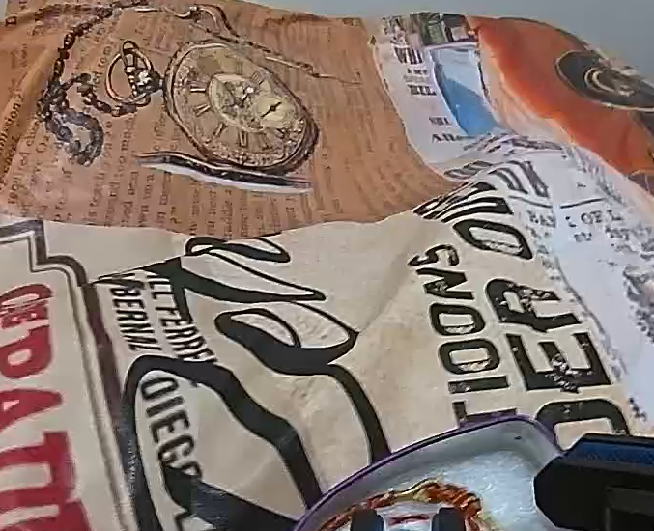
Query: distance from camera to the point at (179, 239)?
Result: 35.8 centimeters.
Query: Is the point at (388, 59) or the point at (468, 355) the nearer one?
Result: Pretty sure it's the point at (468, 355).
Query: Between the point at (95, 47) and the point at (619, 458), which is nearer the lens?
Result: The point at (619, 458) is closer.
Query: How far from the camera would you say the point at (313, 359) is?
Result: Somewhere near 21.1 centimeters.
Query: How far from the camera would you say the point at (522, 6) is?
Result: Roughly 130.9 centimeters.
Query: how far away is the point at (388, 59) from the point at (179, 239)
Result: Roughly 38.8 centimeters in a straight line.
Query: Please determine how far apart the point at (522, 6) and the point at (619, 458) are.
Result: Approximately 142.4 centimeters.
